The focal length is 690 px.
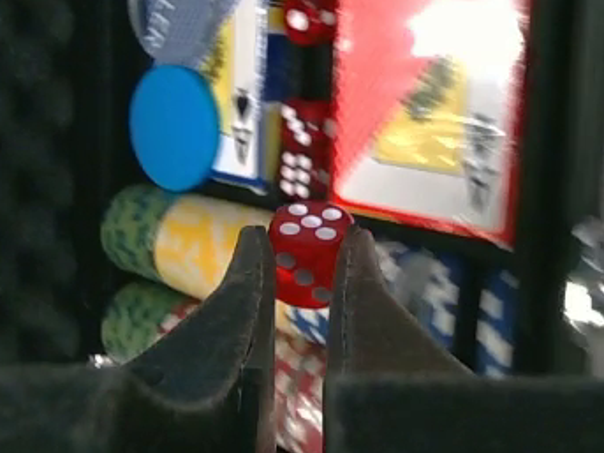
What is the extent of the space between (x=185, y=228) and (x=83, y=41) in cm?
9.4

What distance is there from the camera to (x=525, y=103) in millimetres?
182

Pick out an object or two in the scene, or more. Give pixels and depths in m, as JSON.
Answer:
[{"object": "red die", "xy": [309, 238], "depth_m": 0.135}]

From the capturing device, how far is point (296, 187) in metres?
0.247

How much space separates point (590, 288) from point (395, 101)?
7.9 cm

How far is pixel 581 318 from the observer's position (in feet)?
0.596

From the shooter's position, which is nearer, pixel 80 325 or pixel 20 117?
pixel 20 117

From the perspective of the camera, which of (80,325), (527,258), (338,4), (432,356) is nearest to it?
(432,356)

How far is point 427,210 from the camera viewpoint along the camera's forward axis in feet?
0.696

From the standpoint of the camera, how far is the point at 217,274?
25.3 centimetres

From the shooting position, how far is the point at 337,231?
5.47 inches

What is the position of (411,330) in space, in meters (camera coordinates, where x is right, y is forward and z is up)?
(0.014, 0.091, -0.013)

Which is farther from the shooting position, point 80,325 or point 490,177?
point 80,325

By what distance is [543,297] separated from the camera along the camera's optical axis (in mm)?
181

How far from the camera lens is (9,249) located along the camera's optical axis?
29.8cm

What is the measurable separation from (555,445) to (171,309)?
0.265 meters

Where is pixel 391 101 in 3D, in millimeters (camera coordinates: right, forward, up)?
(28, 213, 39)

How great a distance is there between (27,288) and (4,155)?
0.059m
